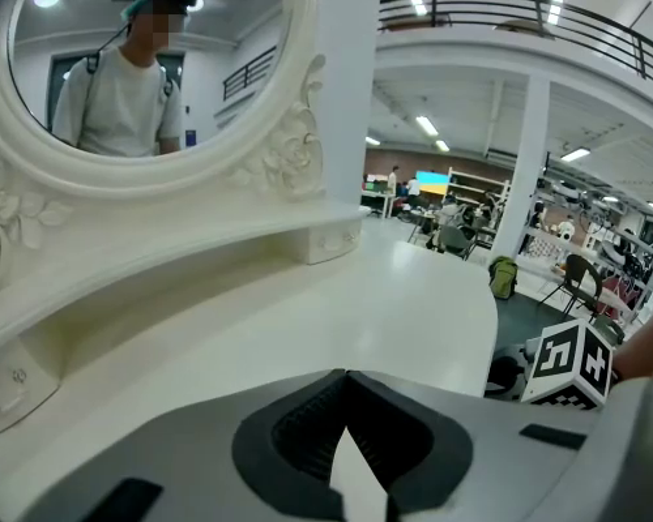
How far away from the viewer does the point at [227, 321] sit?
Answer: 0.219 m
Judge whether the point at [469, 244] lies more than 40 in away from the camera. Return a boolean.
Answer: true
